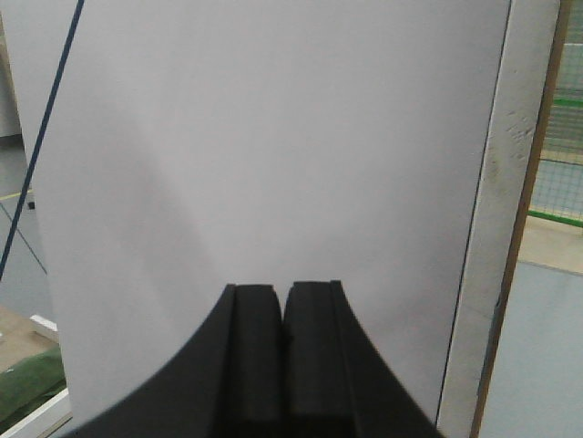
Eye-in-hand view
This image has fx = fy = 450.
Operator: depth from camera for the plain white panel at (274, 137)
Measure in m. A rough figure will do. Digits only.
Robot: 0.47
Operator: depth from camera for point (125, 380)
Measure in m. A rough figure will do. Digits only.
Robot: 0.73
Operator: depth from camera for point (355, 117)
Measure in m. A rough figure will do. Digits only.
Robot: 0.42
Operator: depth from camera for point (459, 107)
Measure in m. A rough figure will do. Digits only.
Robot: 0.38
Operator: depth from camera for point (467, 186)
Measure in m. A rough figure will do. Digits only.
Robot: 0.40
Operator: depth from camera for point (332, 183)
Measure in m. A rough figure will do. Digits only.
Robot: 0.46
